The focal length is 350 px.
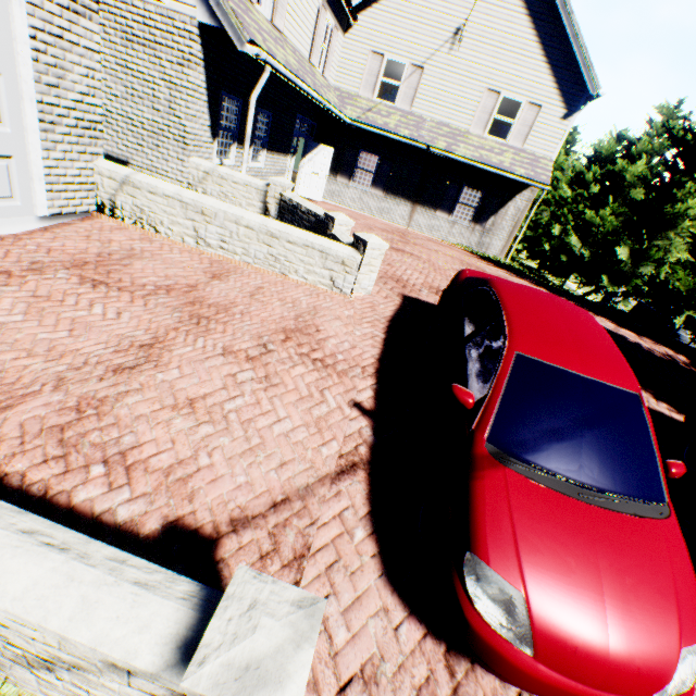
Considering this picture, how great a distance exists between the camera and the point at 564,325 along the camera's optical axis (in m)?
3.73

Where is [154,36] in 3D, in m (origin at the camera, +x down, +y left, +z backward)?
(-6.33, 3.92, -7.07)

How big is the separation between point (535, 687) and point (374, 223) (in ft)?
49.8

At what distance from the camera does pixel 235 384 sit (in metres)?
3.82

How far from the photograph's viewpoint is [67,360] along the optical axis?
346cm

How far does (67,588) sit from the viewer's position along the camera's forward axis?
1526 millimetres

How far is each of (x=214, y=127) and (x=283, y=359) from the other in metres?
7.36

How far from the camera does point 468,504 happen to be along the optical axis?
260 centimetres

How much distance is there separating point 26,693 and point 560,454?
12.7ft

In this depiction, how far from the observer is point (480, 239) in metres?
16.6

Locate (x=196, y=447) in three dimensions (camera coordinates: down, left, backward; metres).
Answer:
(0.91, 1.39, -3.18)

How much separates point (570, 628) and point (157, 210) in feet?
23.9

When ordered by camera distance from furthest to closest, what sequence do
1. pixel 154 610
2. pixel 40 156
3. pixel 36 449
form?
1. pixel 40 156
2. pixel 36 449
3. pixel 154 610

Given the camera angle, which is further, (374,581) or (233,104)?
(233,104)

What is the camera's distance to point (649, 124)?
19.7 metres

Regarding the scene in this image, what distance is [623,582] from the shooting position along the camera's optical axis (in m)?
2.37

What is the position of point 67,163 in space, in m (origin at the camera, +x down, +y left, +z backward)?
(-2.87, 4.36, -5.42)

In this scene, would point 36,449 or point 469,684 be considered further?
point 36,449

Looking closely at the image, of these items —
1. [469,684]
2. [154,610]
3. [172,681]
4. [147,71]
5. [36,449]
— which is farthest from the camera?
[147,71]

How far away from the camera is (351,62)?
48.3 feet

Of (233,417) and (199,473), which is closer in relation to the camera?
(199,473)

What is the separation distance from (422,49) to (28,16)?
14.4 metres

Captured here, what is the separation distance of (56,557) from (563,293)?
1452 cm
